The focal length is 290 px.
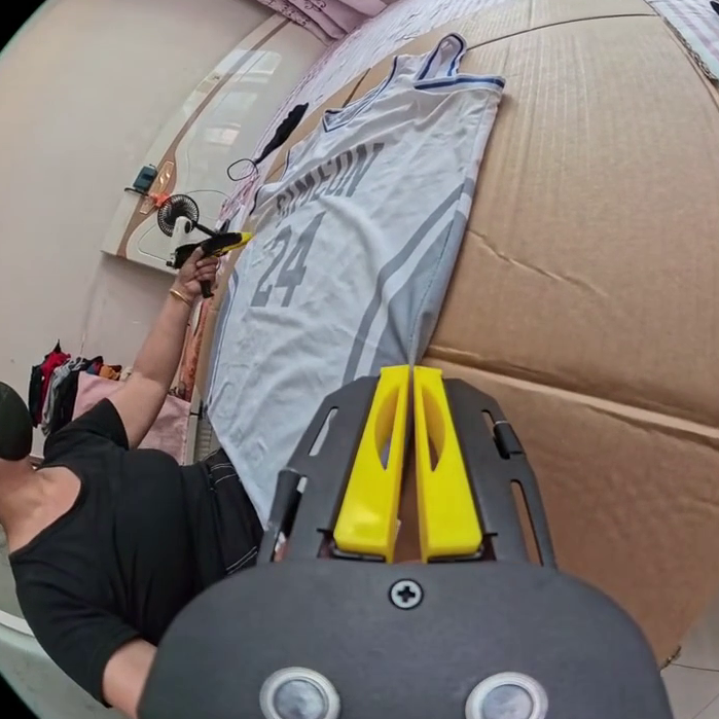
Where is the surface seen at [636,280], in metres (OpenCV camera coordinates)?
(0.133, -0.042, 0.096)

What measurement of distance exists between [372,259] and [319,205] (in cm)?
20.3

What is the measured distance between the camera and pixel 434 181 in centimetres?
21.9

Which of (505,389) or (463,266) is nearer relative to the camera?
(505,389)

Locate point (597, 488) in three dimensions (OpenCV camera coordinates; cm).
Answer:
(10.7, 5.9, 9.5)

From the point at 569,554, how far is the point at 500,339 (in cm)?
12.3

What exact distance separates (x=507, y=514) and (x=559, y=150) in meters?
0.228

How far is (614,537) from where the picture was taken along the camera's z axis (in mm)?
81

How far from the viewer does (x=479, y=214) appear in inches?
7.16

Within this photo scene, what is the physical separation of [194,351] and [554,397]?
126.2 cm

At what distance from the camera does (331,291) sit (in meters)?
0.294

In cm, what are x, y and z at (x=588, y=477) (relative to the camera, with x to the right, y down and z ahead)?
(10.5, 5.5, 9.9)

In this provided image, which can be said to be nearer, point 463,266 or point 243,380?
point 463,266

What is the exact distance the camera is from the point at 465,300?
17.6 cm

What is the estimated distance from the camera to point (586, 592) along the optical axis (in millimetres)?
32

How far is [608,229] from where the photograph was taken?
0.110 meters

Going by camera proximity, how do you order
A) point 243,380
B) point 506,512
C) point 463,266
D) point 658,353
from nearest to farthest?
point 506,512
point 658,353
point 463,266
point 243,380

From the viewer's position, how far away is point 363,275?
259mm

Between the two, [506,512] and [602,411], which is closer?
[506,512]

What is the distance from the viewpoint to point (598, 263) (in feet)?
0.372

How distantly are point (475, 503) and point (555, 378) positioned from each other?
96 millimetres

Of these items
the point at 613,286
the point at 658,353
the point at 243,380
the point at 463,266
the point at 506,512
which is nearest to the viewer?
the point at 506,512

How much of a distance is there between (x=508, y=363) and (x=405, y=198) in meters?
0.185
